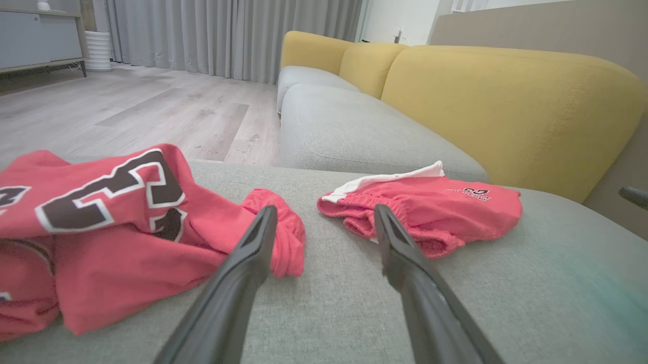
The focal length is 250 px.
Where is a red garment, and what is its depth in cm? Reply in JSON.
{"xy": [135, 230], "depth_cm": 14.2}
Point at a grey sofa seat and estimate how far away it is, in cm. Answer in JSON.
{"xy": [347, 134], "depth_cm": 66.0}
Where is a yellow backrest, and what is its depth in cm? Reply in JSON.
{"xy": [538, 110], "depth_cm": 62.8}
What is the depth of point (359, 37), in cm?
303.6
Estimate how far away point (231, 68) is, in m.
3.170
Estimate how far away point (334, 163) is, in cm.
58.0
